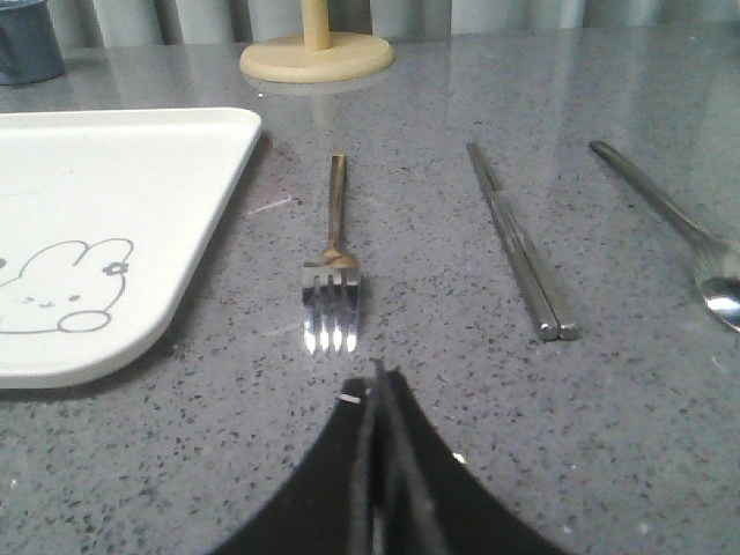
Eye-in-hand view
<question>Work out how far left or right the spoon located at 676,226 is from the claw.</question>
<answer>14.4 centimeters right</answer>
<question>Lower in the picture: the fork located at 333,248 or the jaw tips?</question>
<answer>the jaw tips</answer>
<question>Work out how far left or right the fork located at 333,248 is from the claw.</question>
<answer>1.9 centimeters left</answer>
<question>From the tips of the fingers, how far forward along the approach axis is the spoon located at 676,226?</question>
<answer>~16.6 centimeters</answer>
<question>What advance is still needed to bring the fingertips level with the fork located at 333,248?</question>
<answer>~15.2 centimeters</answer>
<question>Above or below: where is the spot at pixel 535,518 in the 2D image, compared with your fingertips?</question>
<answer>below</answer>
